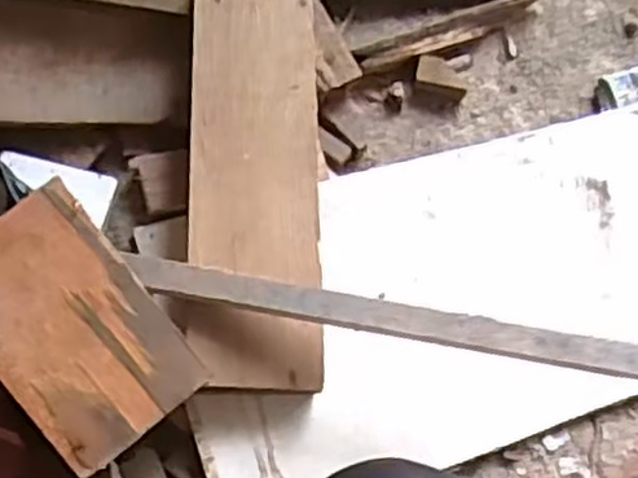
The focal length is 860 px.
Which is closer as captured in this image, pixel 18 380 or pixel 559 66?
pixel 18 380

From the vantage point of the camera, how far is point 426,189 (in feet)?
2.57

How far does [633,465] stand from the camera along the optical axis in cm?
71.7

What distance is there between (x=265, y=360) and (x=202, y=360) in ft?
0.17

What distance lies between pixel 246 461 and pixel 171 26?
0.37m

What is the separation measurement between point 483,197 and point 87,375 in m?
0.39

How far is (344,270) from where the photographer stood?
750 millimetres

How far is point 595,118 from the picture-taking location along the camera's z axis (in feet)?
2.83

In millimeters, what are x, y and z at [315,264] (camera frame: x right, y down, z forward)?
(-4, 21, 691)

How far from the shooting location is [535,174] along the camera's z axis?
2.694 feet

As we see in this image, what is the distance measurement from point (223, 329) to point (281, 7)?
285 millimetres

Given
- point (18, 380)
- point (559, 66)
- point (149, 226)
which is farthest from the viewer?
point (559, 66)

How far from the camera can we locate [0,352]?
58.9 cm

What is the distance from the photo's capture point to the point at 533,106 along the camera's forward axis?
0.87 metres

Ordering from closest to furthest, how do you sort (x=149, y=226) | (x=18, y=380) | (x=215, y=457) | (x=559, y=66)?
(x=18, y=380) → (x=215, y=457) → (x=149, y=226) → (x=559, y=66)

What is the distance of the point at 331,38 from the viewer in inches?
31.93

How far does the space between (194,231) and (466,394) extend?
0.26 metres

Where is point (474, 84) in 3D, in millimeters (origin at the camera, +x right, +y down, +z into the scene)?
(149, -149, 862)

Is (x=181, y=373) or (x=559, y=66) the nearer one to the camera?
(x=181, y=373)

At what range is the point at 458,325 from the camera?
63.7 cm

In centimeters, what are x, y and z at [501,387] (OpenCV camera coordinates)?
(15.1, 12.4, 72.5)

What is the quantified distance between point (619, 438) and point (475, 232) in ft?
0.69

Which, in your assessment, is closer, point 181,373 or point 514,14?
point 181,373
